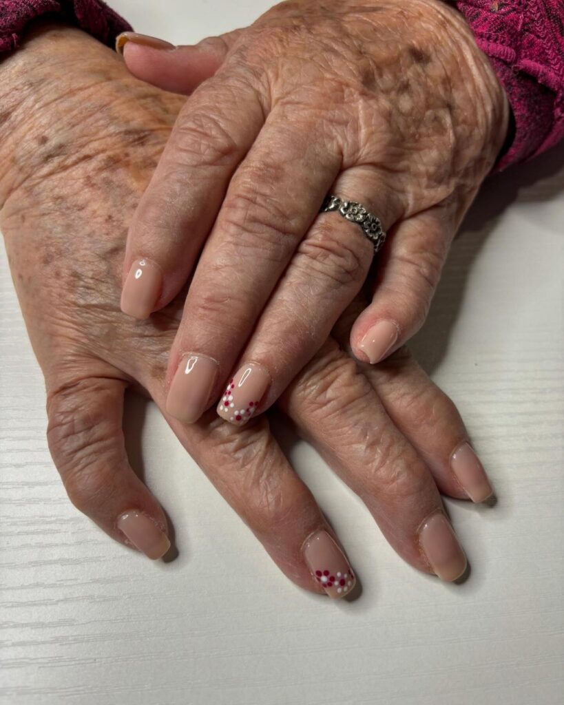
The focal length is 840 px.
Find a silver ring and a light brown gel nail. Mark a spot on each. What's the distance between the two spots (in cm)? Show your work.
Silver ring: pixel (357, 217), depth ~ 20.1 cm
Light brown gel nail: pixel (442, 548), depth ~ 19.0 cm
Gap in the image plane ~ 7.9 cm
Depth gap = 20.1 - 19.0 = 1.1 cm
Total distance = sqrt(gap in the image plane**2 + depth gap**2) = sqrt(7.9**2 + 1.1**2) = 8.0 cm
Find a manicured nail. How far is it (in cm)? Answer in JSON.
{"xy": [328, 564], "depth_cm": 18.8}
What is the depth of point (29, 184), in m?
0.21
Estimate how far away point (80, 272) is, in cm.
20.5
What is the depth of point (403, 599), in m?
0.19
